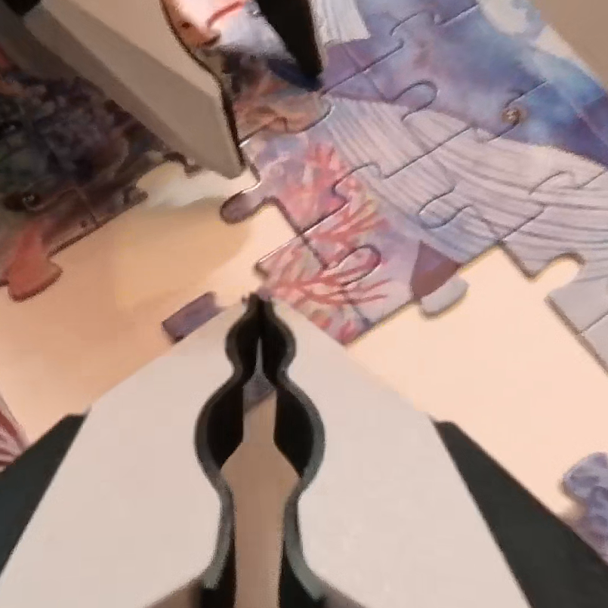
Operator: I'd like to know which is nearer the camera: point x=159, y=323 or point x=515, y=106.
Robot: Point x=159, y=323 is the nearer one.
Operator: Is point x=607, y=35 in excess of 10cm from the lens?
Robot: Yes.
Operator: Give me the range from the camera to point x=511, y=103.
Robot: It's roughly 20.0cm from the lens.
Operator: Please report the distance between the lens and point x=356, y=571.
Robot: It's roughly 6.9cm from the lens.
